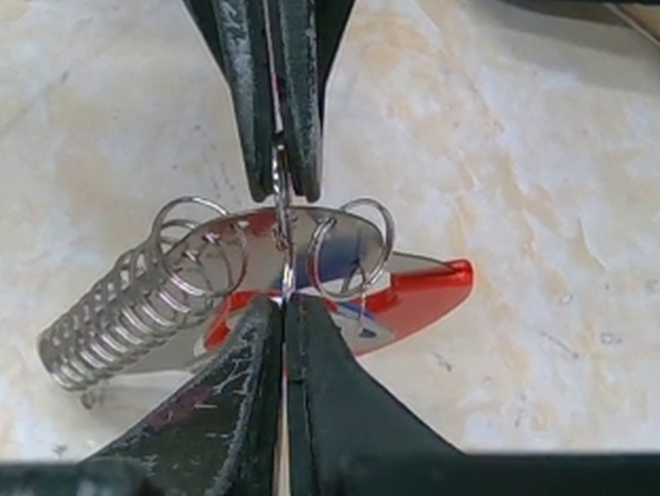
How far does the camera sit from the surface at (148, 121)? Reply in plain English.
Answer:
Estimated at 13.4 inches.
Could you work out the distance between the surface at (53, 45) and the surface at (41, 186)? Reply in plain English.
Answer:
About 2.6 inches, straight-line.
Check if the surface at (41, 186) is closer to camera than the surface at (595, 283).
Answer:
Yes
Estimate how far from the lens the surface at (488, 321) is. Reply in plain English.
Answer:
13.8 inches, roughly.
